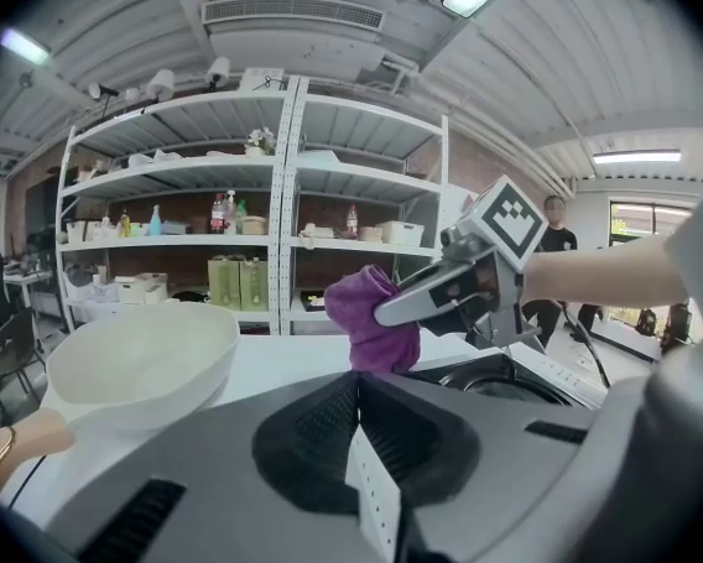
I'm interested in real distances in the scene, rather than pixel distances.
Query: Straight-line distance, the spot at column 506, row 366 to the spot at column 498, row 217? Use a full sentence.
Result: The distance separating the spot at column 506, row 366 and the spot at column 498, row 217 is roughly 20.3 cm.
Query: Straight-line distance, the spot at column 347, row 343 to the spot at column 211, row 249? Use a full sentence.
Result: The distance separating the spot at column 347, row 343 and the spot at column 211, row 249 is roughly 158.7 cm.
Query: Straight-line distance, the spot at column 418, row 257 to the spot at column 392, row 392? Use a full sentence.
Result: The distance separating the spot at column 418, row 257 and the spot at column 392, row 392 is roughly 141.6 cm.
Query: Report the depth value at the spot at column 418, row 257. Use a full sentence.
Result: The estimated depth of the spot at column 418, row 257 from the camera is 138.6 cm.
